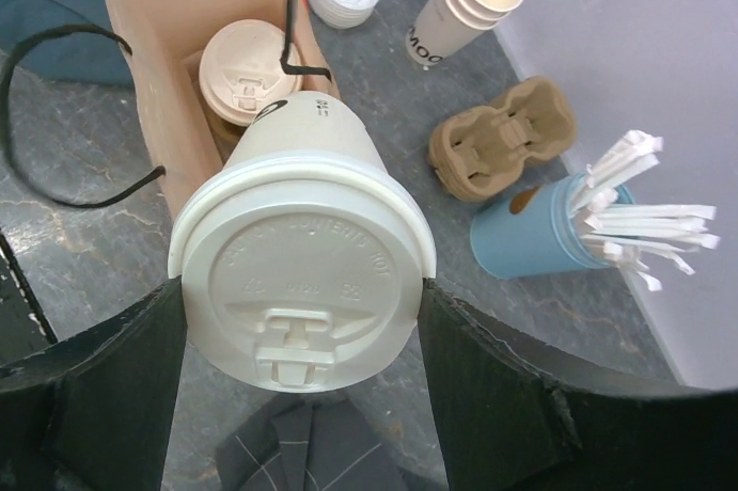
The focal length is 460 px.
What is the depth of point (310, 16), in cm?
59.7
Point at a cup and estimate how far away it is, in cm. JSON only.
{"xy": [302, 253], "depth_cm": 13.4}
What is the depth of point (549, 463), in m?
0.067
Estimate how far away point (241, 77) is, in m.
0.394
